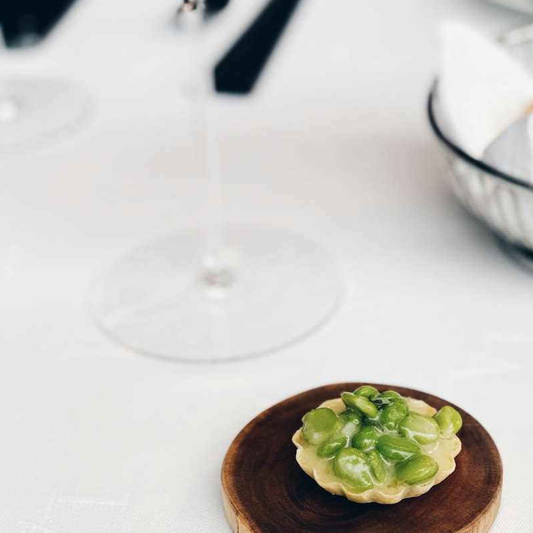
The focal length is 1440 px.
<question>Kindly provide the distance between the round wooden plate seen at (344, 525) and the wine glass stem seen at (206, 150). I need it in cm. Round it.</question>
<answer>18 centimetres</answer>
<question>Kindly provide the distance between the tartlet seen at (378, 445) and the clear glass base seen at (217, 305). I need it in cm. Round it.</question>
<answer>14 centimetres</answer>
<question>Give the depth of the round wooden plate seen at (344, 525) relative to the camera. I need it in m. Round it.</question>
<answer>0.45 metres</answer>
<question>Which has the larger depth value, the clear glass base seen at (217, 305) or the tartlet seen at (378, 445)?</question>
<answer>The clear glass base</answer>
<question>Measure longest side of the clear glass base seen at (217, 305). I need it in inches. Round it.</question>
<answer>4 inches</answer>
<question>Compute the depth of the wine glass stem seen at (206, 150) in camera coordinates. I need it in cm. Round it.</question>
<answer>57 centimetres</answer>
